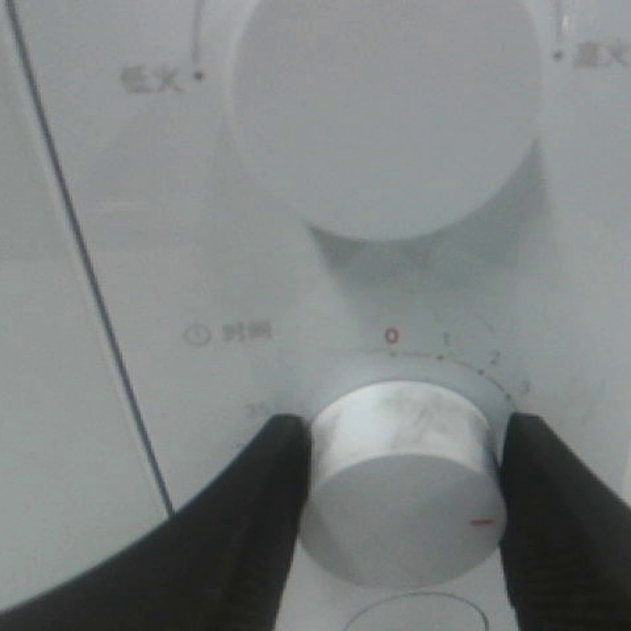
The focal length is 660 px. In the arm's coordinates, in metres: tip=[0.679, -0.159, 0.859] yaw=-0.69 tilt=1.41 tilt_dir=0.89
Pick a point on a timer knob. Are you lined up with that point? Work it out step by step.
Timer knob: pixel (397, 506)
Going straight down, the gripper lands at: (402, 462)
Gap right in the image ≈ -0.001 m
Gap up in the image ≈ -0.014 m
Image right, in the arm's axes = (cos(yaw), sin(yaw)) = (cos(-0.69), sin(-0.69)) = (0.771, -0.637)
Image up, in the arm's axes = (-sin(yaw), cos(yaw)) = (0.637, 0.771)
Move = gap right × image right + gap up × image up = -0.001 × (0.771, -0.637) + (-0.014) × (0.637, 0.771) = (-0.010, -0.010) m
Target = tip + move = (0.679, -0.159) + (-0.010, -0.010) = (0.669, -0.169) m
Length of the move = √((-0.010)² + (-0.010)²) = 0.014 m
Lined up (within 0.02 m)? 0.014 < 0.02, so yes
